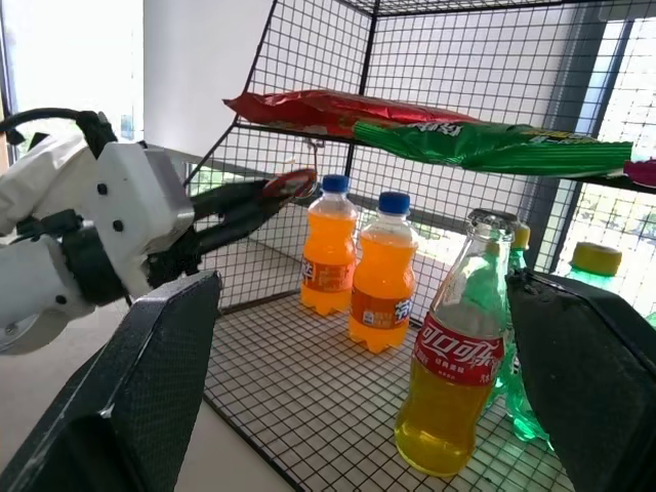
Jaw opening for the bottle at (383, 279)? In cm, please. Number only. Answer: 6.0
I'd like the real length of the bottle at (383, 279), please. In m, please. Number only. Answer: 0.168
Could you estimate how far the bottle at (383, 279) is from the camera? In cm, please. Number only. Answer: 39.8
